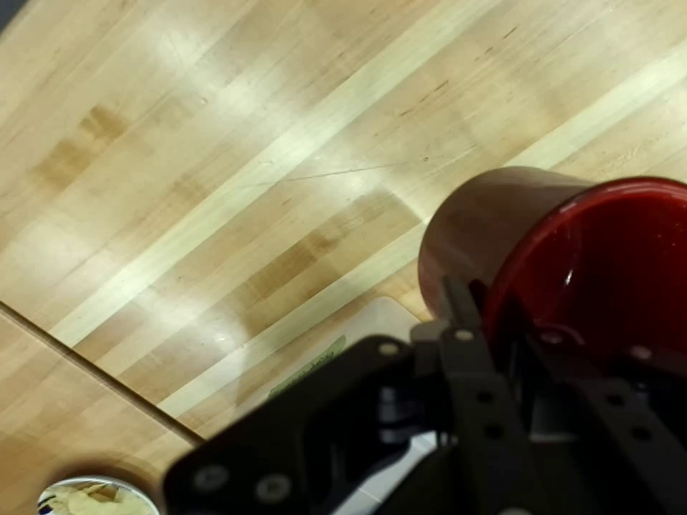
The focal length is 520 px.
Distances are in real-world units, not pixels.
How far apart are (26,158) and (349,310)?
0.961ft

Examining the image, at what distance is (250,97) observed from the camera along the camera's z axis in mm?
399

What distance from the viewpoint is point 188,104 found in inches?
15.93

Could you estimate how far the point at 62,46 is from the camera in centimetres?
38.8

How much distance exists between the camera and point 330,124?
0.407 m

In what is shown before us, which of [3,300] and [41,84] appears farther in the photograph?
[3,300]

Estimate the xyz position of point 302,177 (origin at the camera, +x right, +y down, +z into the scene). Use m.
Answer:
(-0.033, -0.066, 0.431)

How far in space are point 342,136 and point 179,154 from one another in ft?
0.423

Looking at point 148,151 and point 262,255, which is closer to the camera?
point 148,151

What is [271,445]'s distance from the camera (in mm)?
90

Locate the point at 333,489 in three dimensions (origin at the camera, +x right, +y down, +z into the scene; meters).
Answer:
(-0.002, 0.045, 0.102)

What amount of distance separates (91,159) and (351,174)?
0.205 meters

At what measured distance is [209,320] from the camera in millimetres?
514

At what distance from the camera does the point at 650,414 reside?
0.088 meters

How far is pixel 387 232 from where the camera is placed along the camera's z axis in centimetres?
45.4

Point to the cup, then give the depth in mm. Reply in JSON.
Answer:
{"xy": [642, 257], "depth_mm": 189}

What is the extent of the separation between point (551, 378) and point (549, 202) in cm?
5.8

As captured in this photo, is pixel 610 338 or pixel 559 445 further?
pixel 610 338
